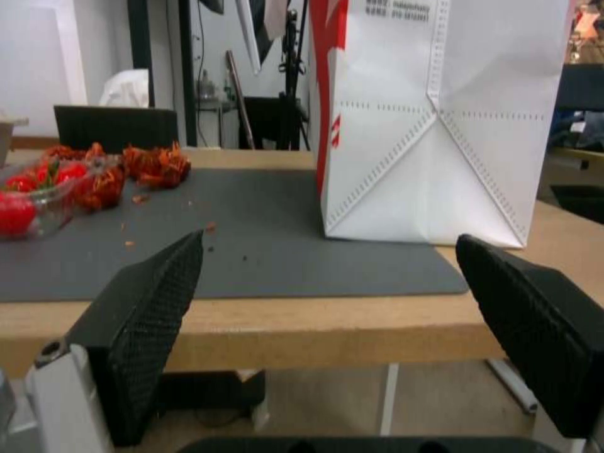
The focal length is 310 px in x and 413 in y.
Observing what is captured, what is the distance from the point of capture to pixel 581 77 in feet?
3.611

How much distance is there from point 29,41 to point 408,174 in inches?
33.88

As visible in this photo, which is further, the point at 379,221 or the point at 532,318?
the point at 379,221

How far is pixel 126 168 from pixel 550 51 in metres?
0.543

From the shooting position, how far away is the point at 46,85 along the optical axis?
0.703m

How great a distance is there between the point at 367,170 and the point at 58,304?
24.6cm

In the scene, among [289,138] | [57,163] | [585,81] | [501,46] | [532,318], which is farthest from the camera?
[289,138]

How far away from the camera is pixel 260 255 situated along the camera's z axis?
0.867 ft

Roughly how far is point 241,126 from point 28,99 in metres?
2.004

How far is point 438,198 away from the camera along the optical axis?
28.2cm

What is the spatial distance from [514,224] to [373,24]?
0.191 metres

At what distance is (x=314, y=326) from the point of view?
18.4 centimetres

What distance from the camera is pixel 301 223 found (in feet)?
1.084

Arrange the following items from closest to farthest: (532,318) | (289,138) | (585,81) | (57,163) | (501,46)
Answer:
(532,318)
(501,46)
(57,163)
(585,81)
(289,138)

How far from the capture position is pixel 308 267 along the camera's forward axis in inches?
9.67

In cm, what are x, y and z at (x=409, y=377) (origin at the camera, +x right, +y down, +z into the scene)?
(46.0, 49.5, 131.5)

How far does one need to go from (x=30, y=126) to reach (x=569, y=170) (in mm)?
1642

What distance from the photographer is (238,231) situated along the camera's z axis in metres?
0.309

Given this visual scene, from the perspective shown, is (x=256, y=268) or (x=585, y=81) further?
(x=585, y=81)

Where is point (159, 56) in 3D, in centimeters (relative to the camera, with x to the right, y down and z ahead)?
(-49.7, -43.6, 104.9)

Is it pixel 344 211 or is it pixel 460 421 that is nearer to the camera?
pixel 344 211

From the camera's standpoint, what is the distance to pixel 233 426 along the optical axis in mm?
1066

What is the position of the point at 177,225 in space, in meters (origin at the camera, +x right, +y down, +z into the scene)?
(-0.131, 0.001, 0.319)
